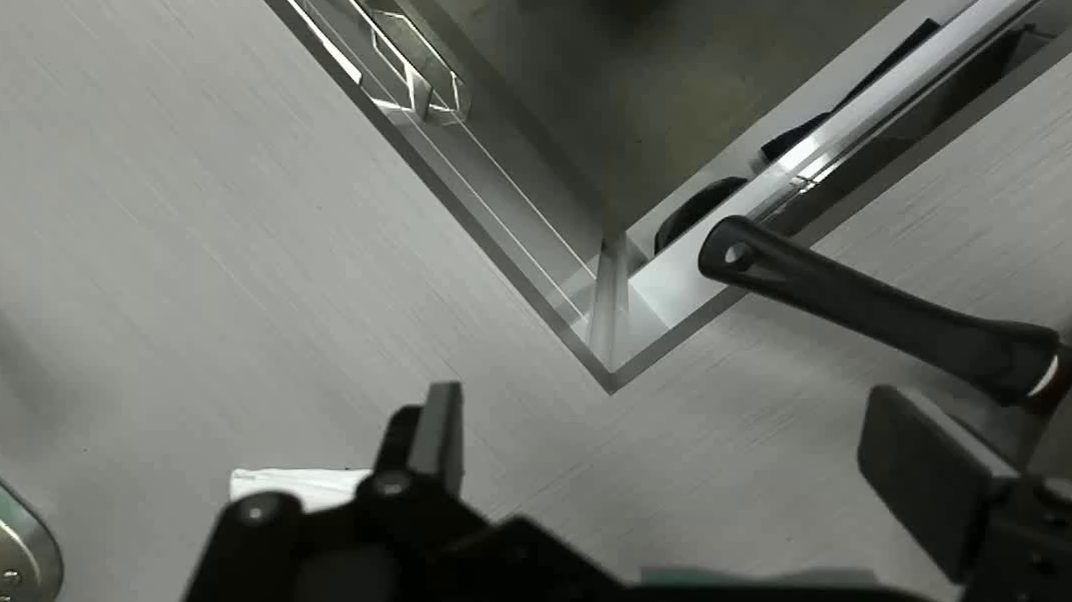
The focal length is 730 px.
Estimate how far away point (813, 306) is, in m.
0.34
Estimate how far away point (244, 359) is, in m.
0.49
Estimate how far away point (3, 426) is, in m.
0.54
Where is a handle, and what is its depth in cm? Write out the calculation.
Pixel: (1012, 359)
Endpoints: (701, 248), (1070, 382)
Apparent size = √((1070 − 701)² + (382 − 248)²) = 393 px
True size ≈ 19.7 cm
Depth = focal length × true size / apparent size = 730 × 19.7 / 393 = 36.6 cm
